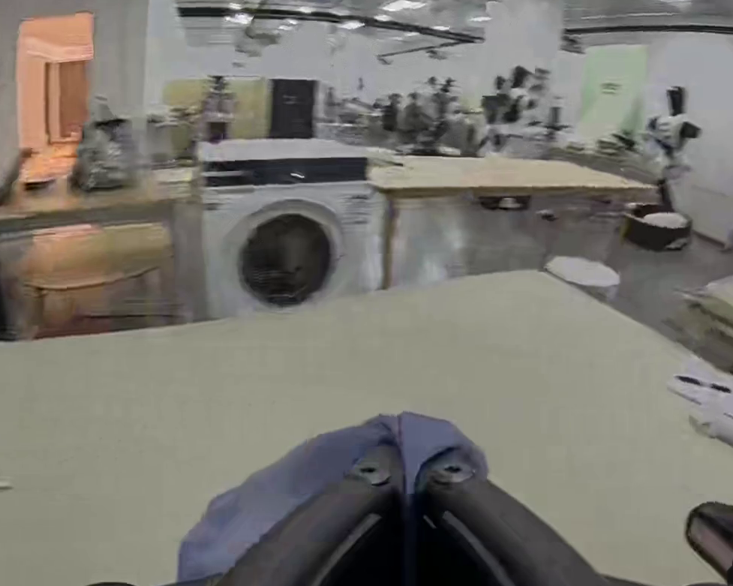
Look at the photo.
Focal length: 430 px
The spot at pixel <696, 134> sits 2.83 m from the camera.
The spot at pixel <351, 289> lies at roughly 1.64 m from the camera.
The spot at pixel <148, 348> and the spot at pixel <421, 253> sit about 2.72 m from each other.
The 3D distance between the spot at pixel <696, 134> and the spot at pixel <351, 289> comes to 3.47 m.
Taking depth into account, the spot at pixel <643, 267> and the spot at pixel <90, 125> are 3.80 m apart.
